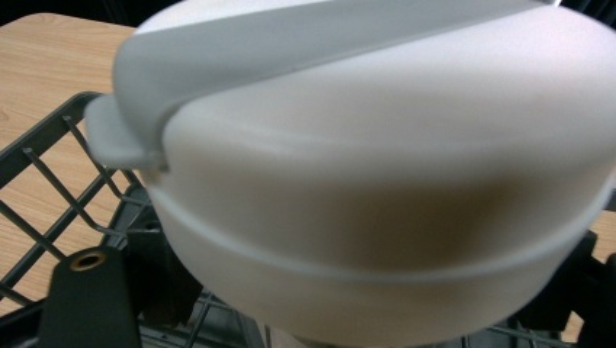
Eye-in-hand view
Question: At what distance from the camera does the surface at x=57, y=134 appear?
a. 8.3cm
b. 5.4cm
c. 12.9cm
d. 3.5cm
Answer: c.

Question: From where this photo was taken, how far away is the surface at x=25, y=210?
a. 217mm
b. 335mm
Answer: a.

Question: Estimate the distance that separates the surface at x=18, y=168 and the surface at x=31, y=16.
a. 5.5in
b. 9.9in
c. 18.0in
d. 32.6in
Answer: c.

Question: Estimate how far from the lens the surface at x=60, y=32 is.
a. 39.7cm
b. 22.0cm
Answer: a.

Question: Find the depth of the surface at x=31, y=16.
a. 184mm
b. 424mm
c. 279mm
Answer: b.

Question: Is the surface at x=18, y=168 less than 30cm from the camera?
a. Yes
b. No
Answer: a.

